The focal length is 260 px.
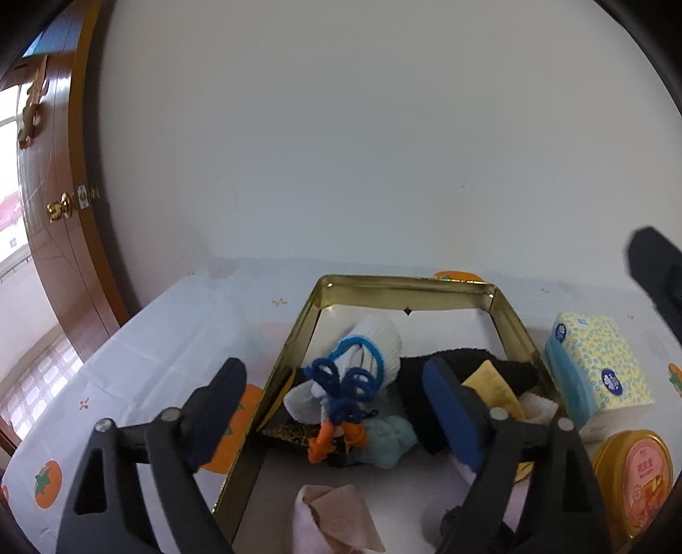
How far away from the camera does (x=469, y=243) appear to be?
352mm

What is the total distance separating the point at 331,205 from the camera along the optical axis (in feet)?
1.239

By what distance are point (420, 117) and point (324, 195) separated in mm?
181

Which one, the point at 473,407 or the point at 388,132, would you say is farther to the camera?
the point at 388,132

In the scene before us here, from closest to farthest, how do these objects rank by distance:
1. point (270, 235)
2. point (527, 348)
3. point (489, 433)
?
point (489, 433), point (527, 348), point (270, 235)

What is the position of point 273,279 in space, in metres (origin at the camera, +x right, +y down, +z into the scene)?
(-0.091, -0.016, 0.379)

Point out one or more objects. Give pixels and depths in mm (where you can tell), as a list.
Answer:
- orange-lidded jar [635, 473]
- blue cuff [379, 364]: 164 mm
- yellow cloth [489, 383]
- yellow-patterned tissue pack [597, 375]
- black cloth [452, 362]
- pink cloth [337, 516]

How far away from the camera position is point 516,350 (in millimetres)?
181

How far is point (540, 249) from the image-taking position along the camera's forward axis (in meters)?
0.319

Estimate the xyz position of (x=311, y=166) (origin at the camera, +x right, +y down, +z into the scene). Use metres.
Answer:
(-0.035, -0.182, 0.352)

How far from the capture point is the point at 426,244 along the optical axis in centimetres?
37.2

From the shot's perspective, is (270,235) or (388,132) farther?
(270,235)

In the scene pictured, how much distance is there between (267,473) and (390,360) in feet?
0.361

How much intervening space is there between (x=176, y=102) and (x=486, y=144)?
519 mm

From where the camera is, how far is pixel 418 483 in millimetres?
119

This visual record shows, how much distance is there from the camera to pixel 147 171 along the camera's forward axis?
0.403 m

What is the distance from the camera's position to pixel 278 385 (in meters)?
0.163

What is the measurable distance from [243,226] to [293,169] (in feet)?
0.463
